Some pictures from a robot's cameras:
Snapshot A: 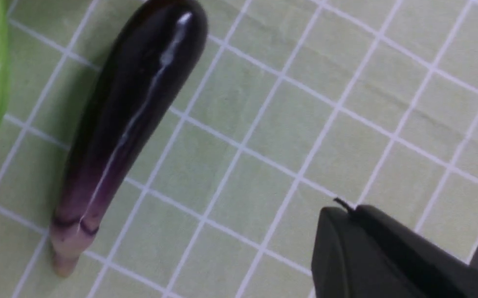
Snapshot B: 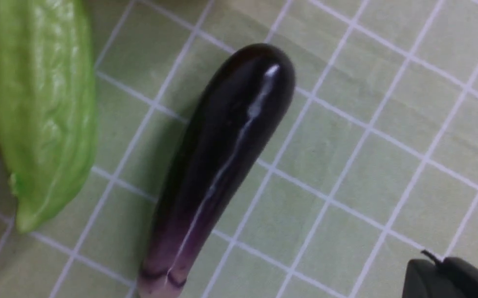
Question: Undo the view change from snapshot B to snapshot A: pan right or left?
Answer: Left.

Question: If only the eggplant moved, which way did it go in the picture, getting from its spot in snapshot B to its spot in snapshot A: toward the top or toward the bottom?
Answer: Toward the top.

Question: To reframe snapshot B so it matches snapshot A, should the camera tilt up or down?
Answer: Down.

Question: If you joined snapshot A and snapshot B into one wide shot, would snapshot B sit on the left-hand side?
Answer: Yes.

